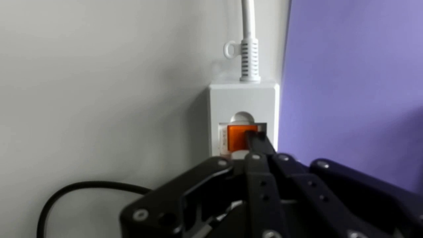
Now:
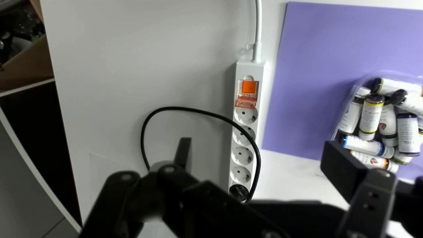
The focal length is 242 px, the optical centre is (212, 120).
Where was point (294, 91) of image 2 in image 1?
[334, 140]
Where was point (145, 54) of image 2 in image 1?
[34, 88]
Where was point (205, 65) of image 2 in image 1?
[146, 99]
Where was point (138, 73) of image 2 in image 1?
[28, 125]
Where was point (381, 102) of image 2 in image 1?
out of view
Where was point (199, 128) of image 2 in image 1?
hidden
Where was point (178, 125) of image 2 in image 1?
[110, 217]
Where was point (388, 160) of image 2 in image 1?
out of view
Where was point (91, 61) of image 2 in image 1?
out of view
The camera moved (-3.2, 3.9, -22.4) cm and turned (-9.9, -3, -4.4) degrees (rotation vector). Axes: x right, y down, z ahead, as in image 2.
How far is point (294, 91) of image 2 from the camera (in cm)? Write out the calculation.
Same point in image 1: (334, 140)
Lens distortion: small
Corrected for the turn = (334, 140) rotated by (9.9, 3, 4.4) degrees = (350, 108)
Disparity in x = 350 - 294 = 56 px
Pixels from centre = 350 - 212 = 138 px
Depth = (focal length · move right - pixels from centre · move ahead) / disparity = (242 · (-3.2) - 138 · (-22.4)) / 56 = (-774.4 - (-3091.2)) / 56 = 2316.8 / 56 = 41.4 cm
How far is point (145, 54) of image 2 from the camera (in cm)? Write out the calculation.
Same point in image 1: (34, 88)
Lens distortion: small
Corrected for the turn = (34, 88) rotated by (9.9, 3, 4.4) degrees = (50, 33)
Disparity in x = 50 - 145 = -95 px
Pixels from centre = 50 - 212 = -162 px
Depth = (focal length · move right - pixels from centre · move ahead) / disparity = (242 · (-3.2) - (-162) · (-22.4)) / (-95) = (-774.4 - 3628.8) / (-95) = -4403.2 / (-95) = 46.3 cm
